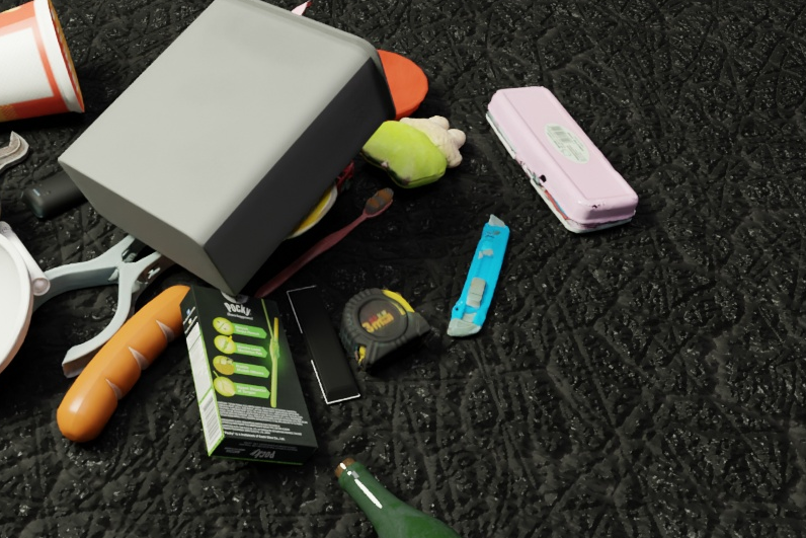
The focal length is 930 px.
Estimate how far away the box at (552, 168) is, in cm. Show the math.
Edge pixels: (499, 89), (614, 226)
Physical span ~ 18.3 cm
Span in pixels = sqrt((614 - 499)**2 + (226 - 89)**2) = 179 px
Depth = focal length * physical span / span in pixels = 930 * 18.3 / 179 = 95.1 cm
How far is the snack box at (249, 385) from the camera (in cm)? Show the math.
Edge pixels: (221, 292), (254, 461)
Physical span ~ 13.6 cm
Span in pixels = sqrt((254 - 221)**2 + (461 - 292)**2) = 172 px
Depth = focal length * physical span / span in pixels = 930 * 13.6 / 172 = 73.5 cm
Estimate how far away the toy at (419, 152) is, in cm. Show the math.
Edge pixels: (361, 152), (461, 152)
Physical span ~ 10.1 cm
Span in pixels = 461 - 361 = 100 px
Depth = focal length * physical span / span in pixels = 930 * 10.1 / 100 = 93.9 cm
